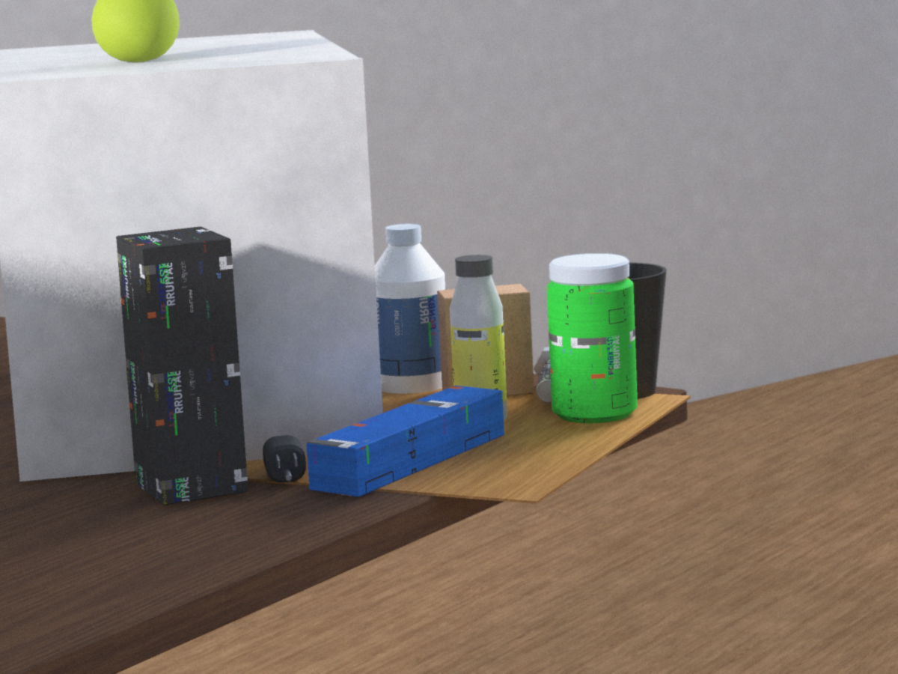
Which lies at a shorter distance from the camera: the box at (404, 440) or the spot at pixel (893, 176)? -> box at (404, 440)
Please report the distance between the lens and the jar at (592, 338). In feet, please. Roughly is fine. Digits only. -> 6
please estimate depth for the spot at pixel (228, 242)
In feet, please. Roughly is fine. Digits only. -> 6
